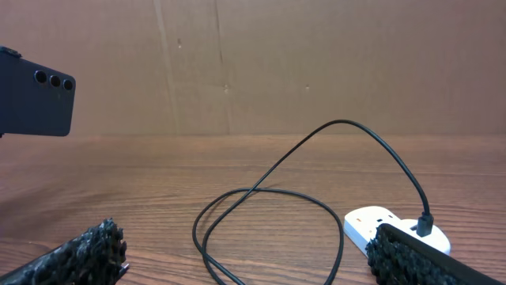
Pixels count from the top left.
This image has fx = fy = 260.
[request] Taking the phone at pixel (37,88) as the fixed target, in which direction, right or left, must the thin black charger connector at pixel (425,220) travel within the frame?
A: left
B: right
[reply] A
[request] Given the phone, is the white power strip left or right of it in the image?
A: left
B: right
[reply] B
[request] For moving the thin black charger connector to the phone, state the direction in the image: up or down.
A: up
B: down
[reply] A
